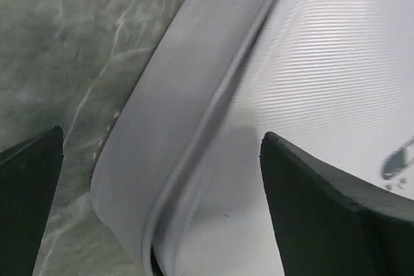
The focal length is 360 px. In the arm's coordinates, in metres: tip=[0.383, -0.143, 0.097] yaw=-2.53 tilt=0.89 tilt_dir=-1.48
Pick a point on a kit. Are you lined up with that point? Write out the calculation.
Kit: pixel (340, 56)
Where the gripper would land, going straight down: (95, 106)
Gap right in the image ~ 0.089 m
Gap up in the image ~ 0.033 m
Image right, in the arm's axes = (cos(yaw), sin(yaw)) = (cos(-2.53), sin(-2.53)) = (-0.819, -0.574)
Image up, in the arm's axes = (-sin(yaw), cos(yaw)) = (0.574, -0.819)
Move = gap right * image right + gap up * image up = 0.089 * (-0.819, -0.574) + 0.033 * (0.574, -0.819) = (-0.054, -0.078) m
New position = tip + move = (0.383, -0.143) + (-0.054, -0.078) = (0.329, -0.221) m
Length of the move = sqrt((-0.054)**2 + (-0.078)**2) = 0.095 m
Lined up (within 0.02 m)? 0.095 >= 0.02, so no
